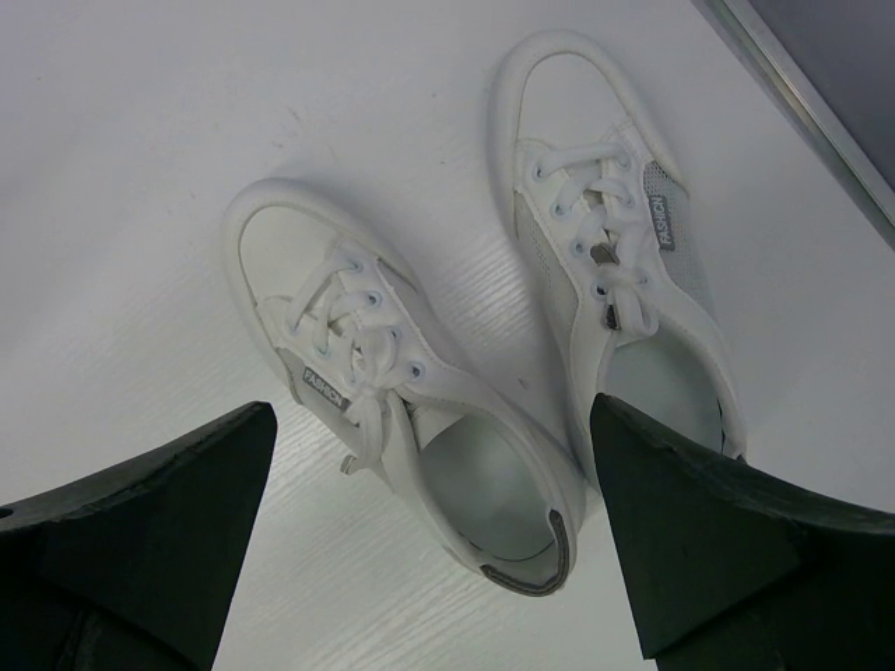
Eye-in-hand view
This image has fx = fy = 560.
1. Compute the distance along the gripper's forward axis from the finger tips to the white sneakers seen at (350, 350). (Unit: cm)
around 6.7 cm
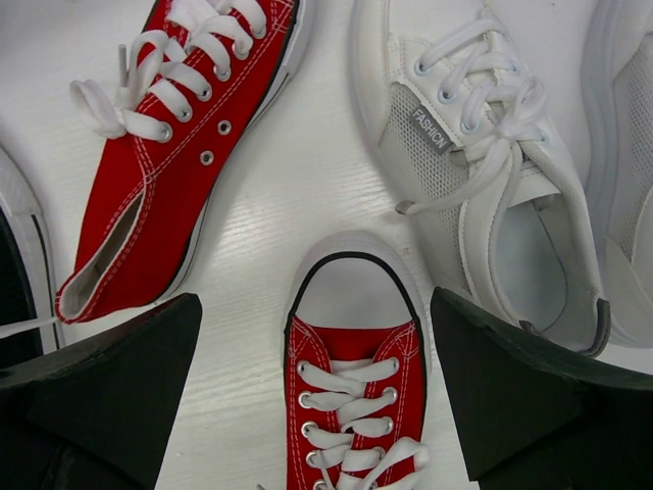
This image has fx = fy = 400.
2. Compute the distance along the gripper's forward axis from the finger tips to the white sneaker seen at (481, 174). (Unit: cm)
around 5.7 cm
